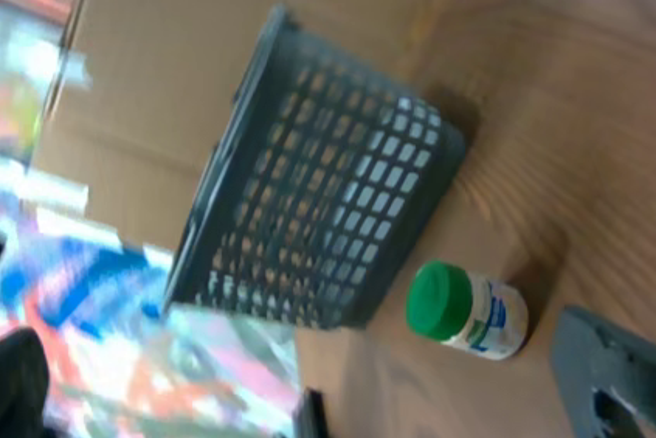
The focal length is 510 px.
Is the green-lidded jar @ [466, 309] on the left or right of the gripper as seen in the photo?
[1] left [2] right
2
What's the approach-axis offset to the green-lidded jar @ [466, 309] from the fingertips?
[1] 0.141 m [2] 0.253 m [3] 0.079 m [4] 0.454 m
2
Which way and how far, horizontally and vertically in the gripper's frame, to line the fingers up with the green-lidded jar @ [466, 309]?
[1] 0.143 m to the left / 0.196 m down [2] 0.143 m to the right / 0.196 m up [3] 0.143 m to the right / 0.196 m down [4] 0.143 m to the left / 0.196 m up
3
